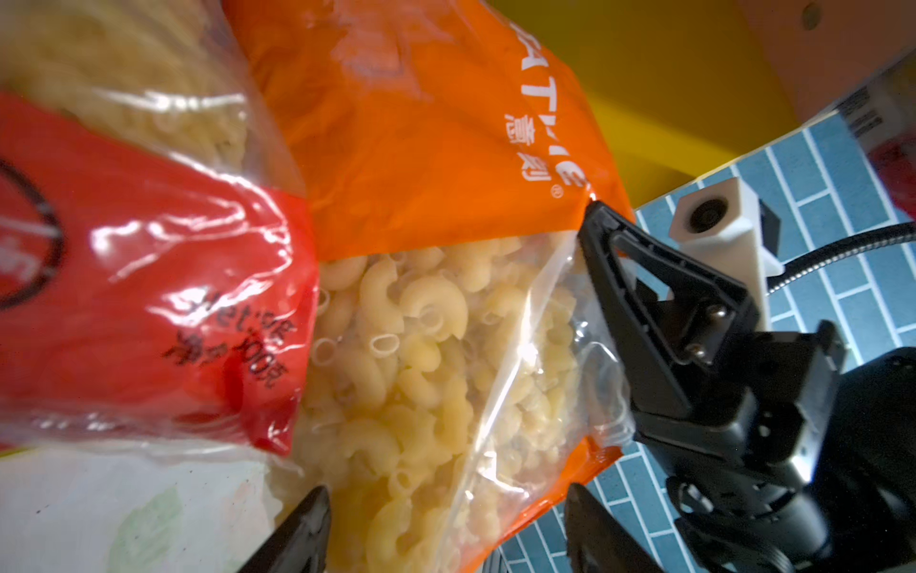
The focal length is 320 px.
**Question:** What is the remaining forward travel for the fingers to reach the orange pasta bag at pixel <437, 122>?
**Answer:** around 50 mm

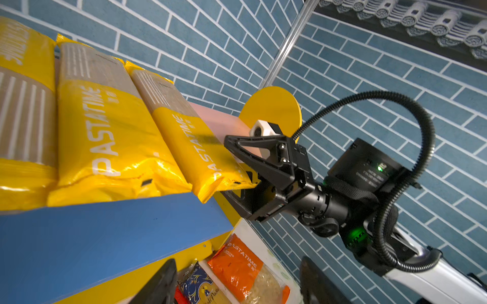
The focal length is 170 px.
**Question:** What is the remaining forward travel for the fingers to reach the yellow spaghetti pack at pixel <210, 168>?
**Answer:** around 97 mm

